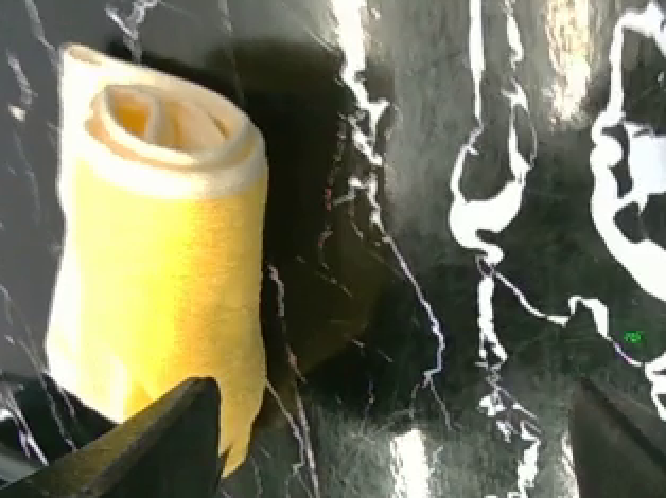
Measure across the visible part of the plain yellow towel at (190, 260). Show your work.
Physical span ~ 6.3 cm
Edges: (62, 254), (261, 264)
Apparent span = sqrt((261 - 62)**2 + (264 - 254)**2) = 199 px
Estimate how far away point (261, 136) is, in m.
0.24
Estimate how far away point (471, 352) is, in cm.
23.9
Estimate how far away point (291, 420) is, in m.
0.30
